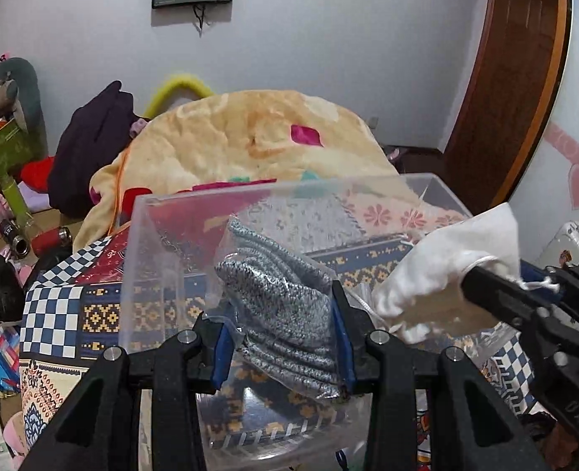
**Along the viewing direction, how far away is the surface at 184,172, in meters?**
~0.534 meters.

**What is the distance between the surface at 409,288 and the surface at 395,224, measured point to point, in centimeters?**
~14.0 centimeters.

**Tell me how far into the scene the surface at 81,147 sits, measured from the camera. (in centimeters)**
~49.2 centimeters.

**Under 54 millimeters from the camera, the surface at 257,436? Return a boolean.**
False

